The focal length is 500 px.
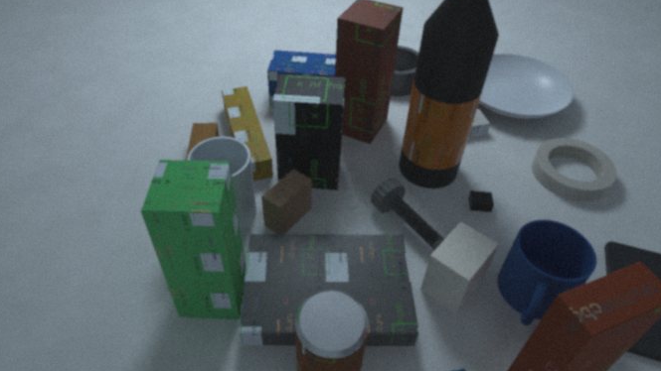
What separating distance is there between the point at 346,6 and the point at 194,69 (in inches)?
15.69

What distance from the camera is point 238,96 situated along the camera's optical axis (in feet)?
2.651

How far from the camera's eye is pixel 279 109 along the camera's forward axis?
621 mm

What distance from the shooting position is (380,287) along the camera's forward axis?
583 millimetres

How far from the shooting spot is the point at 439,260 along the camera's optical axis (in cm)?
56.0

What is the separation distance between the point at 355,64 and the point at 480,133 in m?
0.251

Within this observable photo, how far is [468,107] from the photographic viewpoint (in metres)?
0.630

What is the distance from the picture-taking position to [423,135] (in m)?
0.668

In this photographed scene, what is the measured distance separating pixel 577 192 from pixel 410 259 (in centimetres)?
26.7

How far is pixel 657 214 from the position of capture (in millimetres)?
713

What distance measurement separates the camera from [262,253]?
608mm

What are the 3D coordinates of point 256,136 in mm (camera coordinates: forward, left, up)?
(742, 112, 74)

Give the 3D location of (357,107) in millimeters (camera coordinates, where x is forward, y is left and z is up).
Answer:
(754, -41, 119)

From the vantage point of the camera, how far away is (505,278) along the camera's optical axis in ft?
1.971

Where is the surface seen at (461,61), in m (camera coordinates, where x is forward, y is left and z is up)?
(0.575, -0.151, 0.143)

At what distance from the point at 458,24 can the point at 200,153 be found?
0.350m

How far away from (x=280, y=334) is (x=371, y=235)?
17.1 centimetres
